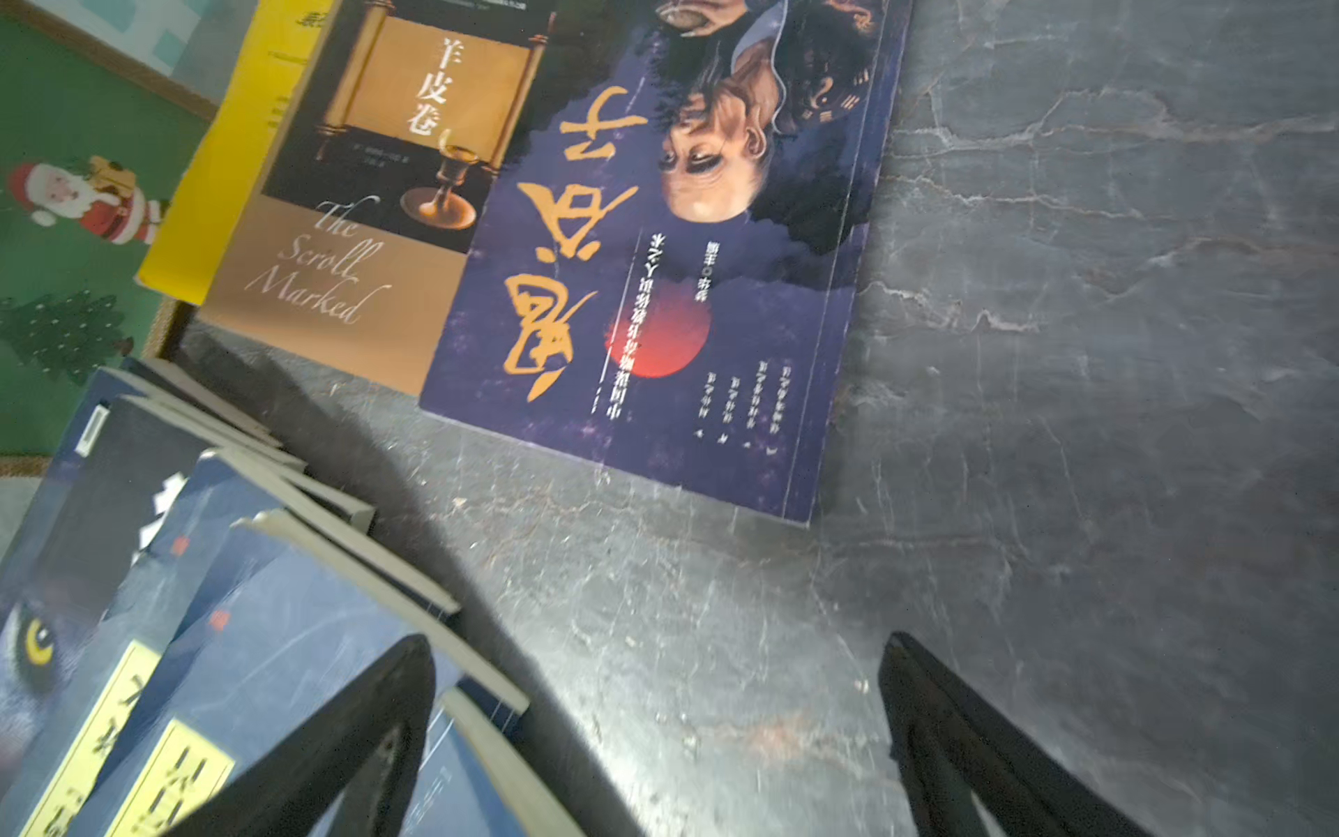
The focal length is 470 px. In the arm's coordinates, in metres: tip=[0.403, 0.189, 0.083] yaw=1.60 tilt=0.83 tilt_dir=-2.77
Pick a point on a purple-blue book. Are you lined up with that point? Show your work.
Purple-blue book: at (653, 326)
Spot straight below the gripper: (732, 629)
Error right in the image ≈ -0.020 m
Error up in the image ≈ 0.099 m
Image right, in the arm's axes = (cos(yaw), sin(yaw)) = (cos(1.60), sin(1.60)) = (-0.029, 1.000)
Image up, in the arm's axes = (-sin(yaw), cos(yaw)) = (-1.000, -0.029)
Move = error right · image right + error up · image up = -0.020 · (-0.029, 1.000) + 0.099 · (-1.000, -0.029) = (-0.098, -0.023) m
Target = tip + move = (0.403, 0.189) + (-0.098, -0.023) = (0.305, 0.166) m
Distance to move = √((-0.098)² + (-0.023)²) = 0.101 m
Lined up (within 0.02 m)? 0.101 ≥ 0.02, so no
